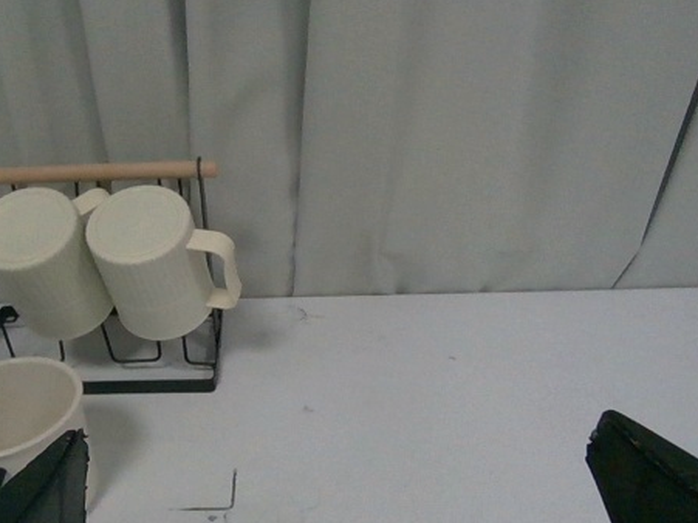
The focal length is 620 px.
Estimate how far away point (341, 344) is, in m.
0.571
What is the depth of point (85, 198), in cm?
45.4
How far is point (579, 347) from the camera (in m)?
0.561
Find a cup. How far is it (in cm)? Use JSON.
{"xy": [147, 248], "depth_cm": 42.0}
